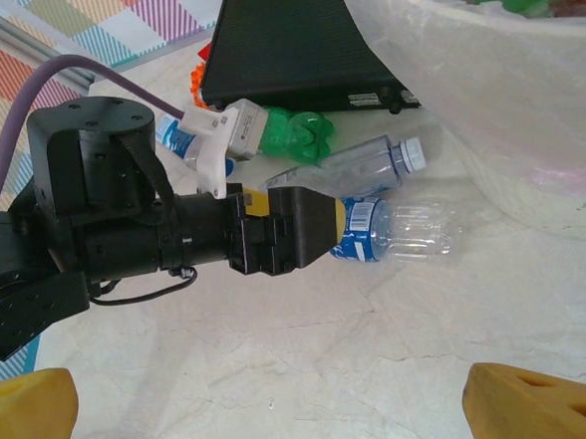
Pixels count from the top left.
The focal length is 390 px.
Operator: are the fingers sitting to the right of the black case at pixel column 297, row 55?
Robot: Nope.
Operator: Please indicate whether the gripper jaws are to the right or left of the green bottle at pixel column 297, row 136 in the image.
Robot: left
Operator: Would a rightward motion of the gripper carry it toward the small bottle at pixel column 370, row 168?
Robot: Yep.
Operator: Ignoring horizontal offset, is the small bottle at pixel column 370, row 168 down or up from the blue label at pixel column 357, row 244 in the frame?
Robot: up
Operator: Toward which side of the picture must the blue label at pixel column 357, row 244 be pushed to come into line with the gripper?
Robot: left
